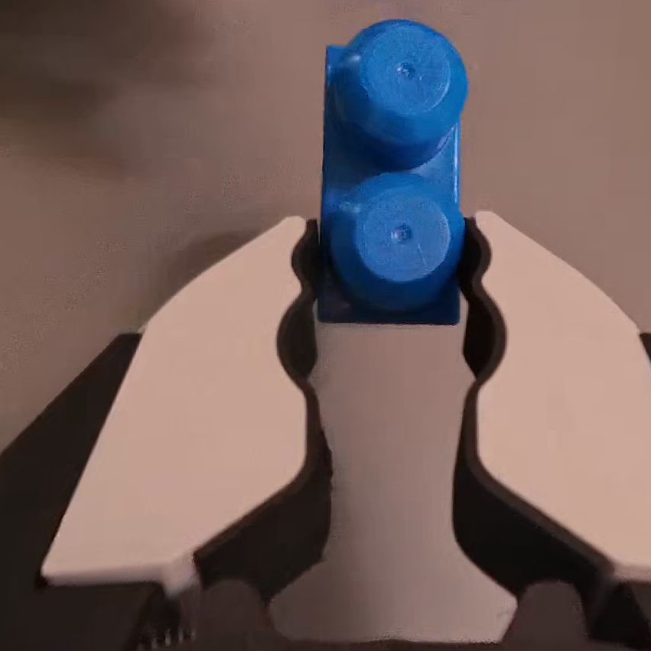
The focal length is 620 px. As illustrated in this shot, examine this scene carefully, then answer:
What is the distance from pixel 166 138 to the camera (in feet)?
0.84

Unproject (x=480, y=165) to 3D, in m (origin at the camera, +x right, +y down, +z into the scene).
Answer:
(0.068, -0.070, 0.253)

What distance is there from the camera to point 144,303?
0.756 feet

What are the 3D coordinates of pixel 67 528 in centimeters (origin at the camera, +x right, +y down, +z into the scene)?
(-2.7, 2.1, 7.2)

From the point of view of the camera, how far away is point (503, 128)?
26.1 cm

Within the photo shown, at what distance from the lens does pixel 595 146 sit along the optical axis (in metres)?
0.26

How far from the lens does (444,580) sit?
197 millimetres

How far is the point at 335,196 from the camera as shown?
13.2 centimetres

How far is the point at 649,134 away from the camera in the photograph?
0.26m

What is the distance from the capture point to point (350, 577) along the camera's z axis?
198 mm

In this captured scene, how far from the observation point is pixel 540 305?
9.6 cm
